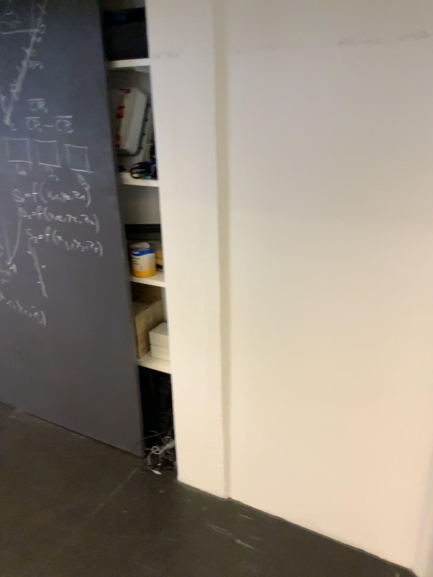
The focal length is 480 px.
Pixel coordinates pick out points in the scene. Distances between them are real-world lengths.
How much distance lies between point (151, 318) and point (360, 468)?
3.36 ft

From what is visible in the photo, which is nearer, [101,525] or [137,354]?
[101,525]

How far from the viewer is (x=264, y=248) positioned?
1.52 m

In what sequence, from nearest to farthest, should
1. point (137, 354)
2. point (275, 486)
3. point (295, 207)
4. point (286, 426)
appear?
point (295, 207), point (286, 426), point (275, 486), point (137, 354)

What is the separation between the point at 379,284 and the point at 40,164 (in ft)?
4.48

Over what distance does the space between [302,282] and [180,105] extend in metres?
0.66

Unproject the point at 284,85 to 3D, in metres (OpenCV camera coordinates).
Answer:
(0.19, -0.54, 1.32)

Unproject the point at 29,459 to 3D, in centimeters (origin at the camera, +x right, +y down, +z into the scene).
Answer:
(-86, 82, 221)

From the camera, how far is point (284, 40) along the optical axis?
1.28 metres

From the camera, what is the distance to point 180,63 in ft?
4.65

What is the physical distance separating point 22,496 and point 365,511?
1373mm

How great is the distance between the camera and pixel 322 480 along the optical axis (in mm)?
1713

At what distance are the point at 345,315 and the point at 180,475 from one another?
107 cm

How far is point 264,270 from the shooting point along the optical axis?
154 cm

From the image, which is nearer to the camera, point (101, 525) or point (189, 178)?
point (189, 178)

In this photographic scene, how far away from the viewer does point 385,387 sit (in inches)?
58.0

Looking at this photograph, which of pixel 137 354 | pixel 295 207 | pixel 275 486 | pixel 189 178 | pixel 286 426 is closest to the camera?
pixel 295 207

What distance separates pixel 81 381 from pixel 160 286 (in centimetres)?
61

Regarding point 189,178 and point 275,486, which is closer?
point 189,178

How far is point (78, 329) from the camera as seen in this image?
212 cm

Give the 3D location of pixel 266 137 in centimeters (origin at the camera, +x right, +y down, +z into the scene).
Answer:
(15, -42, 139)

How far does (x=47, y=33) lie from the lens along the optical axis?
5.50 feet

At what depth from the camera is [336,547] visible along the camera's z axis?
68.3 inches
